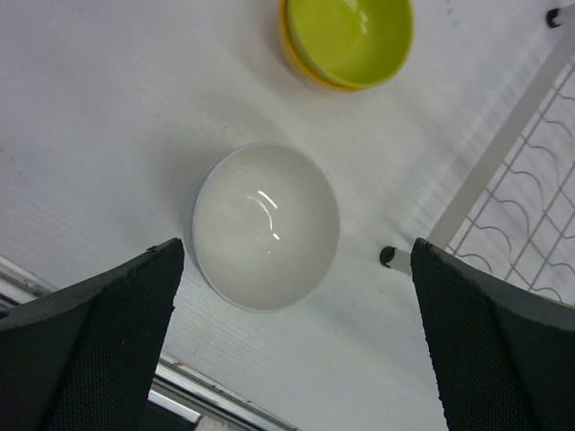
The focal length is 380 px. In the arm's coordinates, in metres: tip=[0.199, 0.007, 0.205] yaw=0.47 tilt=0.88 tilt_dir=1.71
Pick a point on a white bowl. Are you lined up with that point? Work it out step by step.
White bowl: at (263, 224)
Where the gripper would land if lowered vertically: (217, 223)
Gap right in the picture ≈ 0.042 m
Gap up in the picture ≈ -0.003 m
Picture right, in the arm's axes = (cos(yaw), sin(yaw)) = (cos(0.47), sin(0.47)) = (0.892, 0.453)
Picture up, in the arm's axes = (-sin(yaw), cos(yaw)) = (-0.453, 0.892)
Move = gap right × picture right + gap up × picture up = 0.042 × (0.892, 0.453) + (-0.003) × (-0.453, 0.892) = (0.039, 0.016) m
Goal = tip + move = (0.199, 0.007) + (0.039, 0.016) = (0.238, 0.023) m
Length of the move = √(0.039² + 0.016²) = 0.042 m
Lined up (within 0.02 m)? 0.042 ≥ 0.02, so no
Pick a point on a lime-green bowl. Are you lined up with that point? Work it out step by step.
Lime-green bowl: at (351, 22)
Where the gripper would land if lowered vertically: (217, 223)
Gap right in the picture ≈ 0.111 m
Gap up in the picture ≈ 0.180 m
Picture right, in the arm's axes = (cos(yaw), sin(yaw)) = (cos(0.47), sin(0.47)) = (0.892, 0.453)
Picture up, in the arm's axes = (-sin(yaw), cos(yaw)) = (-0.453, 0.892)
Move = gap right × picture right + gap up × picture up = 0.111 × (0.892, 0.453) + 0.180 × (-0.453, 0.892) = (0.017, 0.211) m
Goal = tip + move = (0.199, 0.007) + (0.017, 0.211) = (0.216, 0.218) m
Length of the move = √(0.017² + 0.211²) = 0.212 m
Lined up (within 0.02 m)? 0.212 ≥ 0.02, so no
